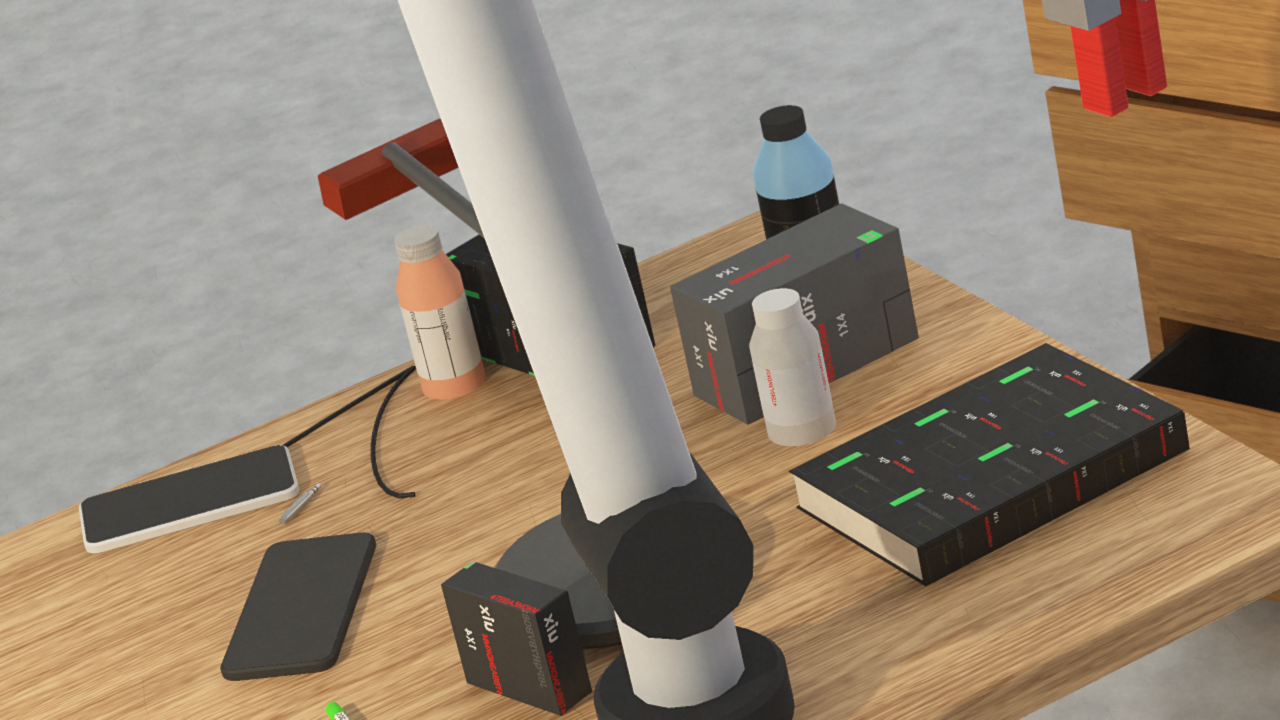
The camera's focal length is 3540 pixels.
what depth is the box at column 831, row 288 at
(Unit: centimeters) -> Maybe 228 cm.
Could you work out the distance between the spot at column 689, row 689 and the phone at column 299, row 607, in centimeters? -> Just about 34 cm.
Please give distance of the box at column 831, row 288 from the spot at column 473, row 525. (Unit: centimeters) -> Roughly 28 cm in a straight line.
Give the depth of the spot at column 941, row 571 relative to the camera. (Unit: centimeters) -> Somewhere near 207 cm.
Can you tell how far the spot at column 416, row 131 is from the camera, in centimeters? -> That's 216 cm.
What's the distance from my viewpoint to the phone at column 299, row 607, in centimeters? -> Around 217 cm.
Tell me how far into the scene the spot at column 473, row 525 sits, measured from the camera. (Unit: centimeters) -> I'd estimate 224 cm.
